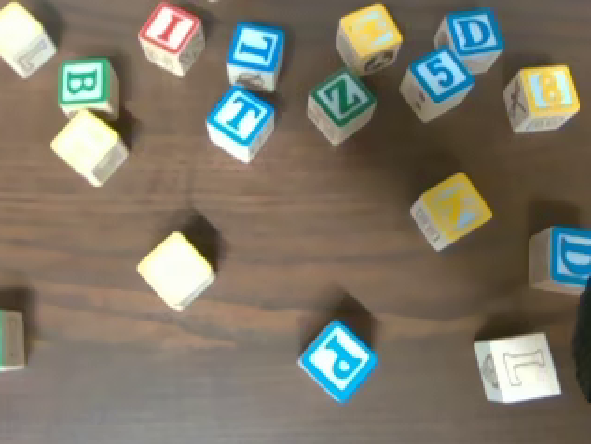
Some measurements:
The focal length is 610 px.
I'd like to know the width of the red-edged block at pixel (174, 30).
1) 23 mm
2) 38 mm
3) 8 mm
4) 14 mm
2
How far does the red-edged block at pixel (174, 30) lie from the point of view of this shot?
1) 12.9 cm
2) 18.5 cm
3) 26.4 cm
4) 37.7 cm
4
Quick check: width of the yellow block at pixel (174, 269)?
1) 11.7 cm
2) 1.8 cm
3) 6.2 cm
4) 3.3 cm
4
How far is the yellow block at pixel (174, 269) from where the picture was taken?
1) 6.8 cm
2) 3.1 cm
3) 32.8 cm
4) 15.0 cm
3
